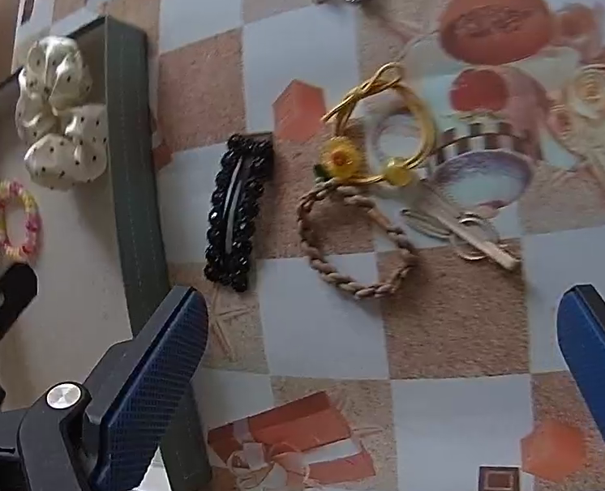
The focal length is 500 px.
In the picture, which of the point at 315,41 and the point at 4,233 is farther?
the point at 4,233

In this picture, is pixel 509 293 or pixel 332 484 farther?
pixel 332 484

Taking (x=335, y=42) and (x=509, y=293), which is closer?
(x=509, y=293)

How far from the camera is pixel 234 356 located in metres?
0.272

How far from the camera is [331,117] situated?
22.7 cm

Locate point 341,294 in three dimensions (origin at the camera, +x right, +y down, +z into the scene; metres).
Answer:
(0.018, 0.024, 0.239)

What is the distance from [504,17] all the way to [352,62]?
0.076 metres

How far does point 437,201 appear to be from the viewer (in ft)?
0.699

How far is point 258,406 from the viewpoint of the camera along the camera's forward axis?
267mm

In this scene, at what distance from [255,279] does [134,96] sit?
0.134 meters

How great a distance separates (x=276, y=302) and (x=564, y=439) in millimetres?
155

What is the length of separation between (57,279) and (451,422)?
0.921 feet

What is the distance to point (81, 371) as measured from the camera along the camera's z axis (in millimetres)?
334

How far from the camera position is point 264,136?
25.4 centimetres

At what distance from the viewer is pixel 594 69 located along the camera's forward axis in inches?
6.92

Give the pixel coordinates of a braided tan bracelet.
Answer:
(357, 244)

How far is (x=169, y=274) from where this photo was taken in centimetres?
29.0

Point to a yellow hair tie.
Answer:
(386,137)

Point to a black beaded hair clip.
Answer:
(238, 211)

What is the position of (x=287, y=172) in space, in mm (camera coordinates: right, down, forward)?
(-8, -37, 249)
